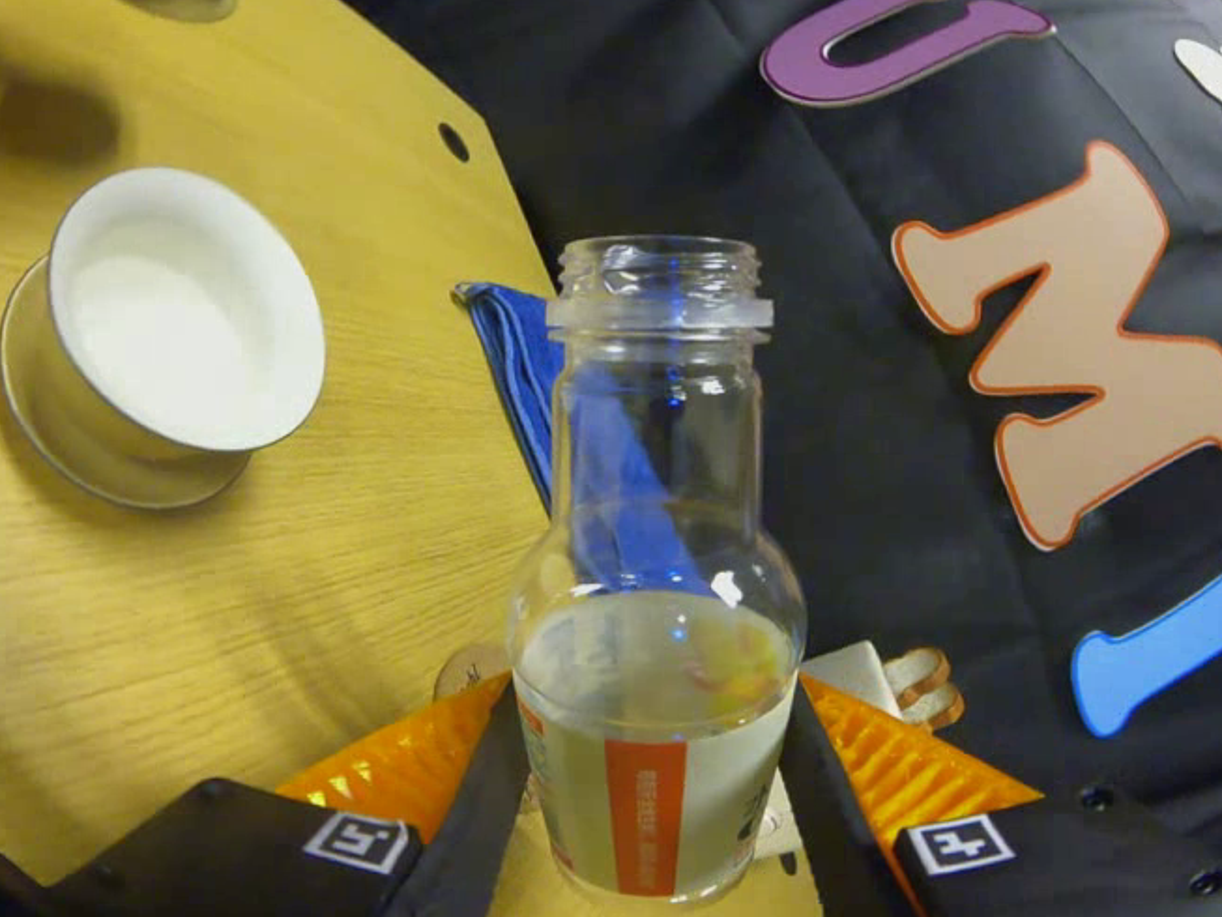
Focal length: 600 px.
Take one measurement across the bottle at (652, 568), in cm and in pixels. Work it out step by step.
Actual size: about 4.7 cm
Opposite edges: (524, 558), (793, 579)
Size in pixels = sqrt((793 - 524)^2 + (579 - 558)^2) = 270 px
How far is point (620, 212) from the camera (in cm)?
58.1
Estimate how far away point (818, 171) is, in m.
0.520
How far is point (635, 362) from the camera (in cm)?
8.7
